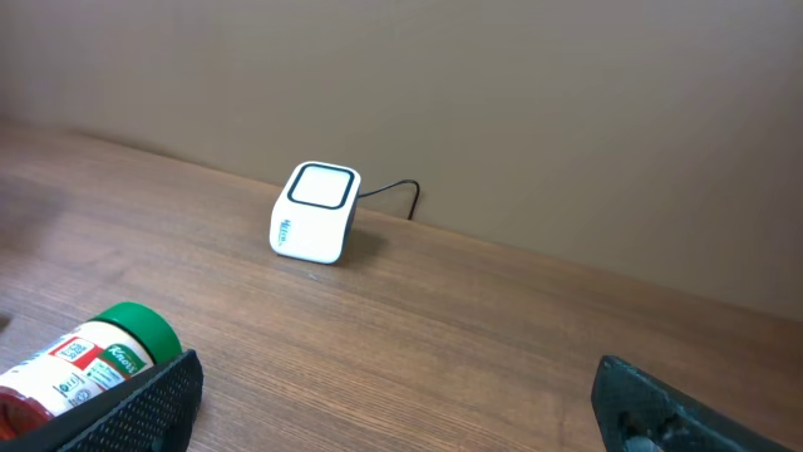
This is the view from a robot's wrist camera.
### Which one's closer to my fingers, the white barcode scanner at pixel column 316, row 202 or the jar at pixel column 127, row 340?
the jar

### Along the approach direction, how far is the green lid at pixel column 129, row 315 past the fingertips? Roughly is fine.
0.15 m

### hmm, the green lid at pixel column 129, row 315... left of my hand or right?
left

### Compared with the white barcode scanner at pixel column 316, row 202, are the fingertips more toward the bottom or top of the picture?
bottom

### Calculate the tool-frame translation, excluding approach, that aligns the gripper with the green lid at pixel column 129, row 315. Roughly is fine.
0.18 m left, 0.10 m down

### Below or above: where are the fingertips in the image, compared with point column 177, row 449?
above

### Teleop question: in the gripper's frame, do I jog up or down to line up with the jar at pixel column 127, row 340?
down

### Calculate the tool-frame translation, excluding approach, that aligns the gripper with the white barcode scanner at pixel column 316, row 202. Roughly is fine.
0.10 m left, 0.11 m down

